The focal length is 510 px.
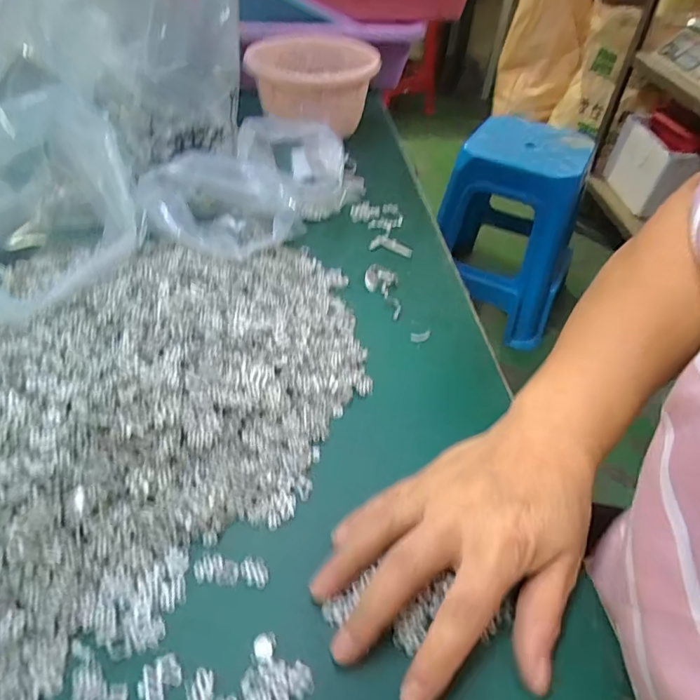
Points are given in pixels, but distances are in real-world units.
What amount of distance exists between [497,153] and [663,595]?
109.1cm

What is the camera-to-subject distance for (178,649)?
0.233 metres

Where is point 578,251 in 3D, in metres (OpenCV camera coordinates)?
(0.699, -0.302, 1.558)

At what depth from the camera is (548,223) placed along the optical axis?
3.864 ft

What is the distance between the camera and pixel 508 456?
0.264 metres

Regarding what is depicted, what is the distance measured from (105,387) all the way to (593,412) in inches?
10.24

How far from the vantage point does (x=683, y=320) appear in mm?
276

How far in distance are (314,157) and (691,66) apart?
1.027m

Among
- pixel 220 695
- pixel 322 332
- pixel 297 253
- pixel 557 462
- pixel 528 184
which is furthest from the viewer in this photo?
pixel 528 184

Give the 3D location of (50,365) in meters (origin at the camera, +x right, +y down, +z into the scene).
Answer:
(-0.162, 0.008, 0.275)

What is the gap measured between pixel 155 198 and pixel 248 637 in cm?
29.8

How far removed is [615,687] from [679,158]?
1325 mm

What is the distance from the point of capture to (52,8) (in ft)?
1.345

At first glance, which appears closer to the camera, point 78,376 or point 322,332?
point 78,376

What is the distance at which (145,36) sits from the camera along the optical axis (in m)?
0.388

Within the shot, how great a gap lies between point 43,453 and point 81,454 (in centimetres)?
1.6

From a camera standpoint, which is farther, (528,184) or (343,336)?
(528,184)

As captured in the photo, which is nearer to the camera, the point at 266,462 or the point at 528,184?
the point at 266,462

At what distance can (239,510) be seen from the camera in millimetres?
277

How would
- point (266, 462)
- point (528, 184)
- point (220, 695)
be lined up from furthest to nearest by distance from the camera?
point (528, 184) > point (266, 462) > point (220, 695)

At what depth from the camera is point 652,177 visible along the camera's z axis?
4.147ft

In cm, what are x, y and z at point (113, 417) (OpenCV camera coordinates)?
(-12.3, 3.5, 26.5)

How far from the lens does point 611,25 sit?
120.7 cm
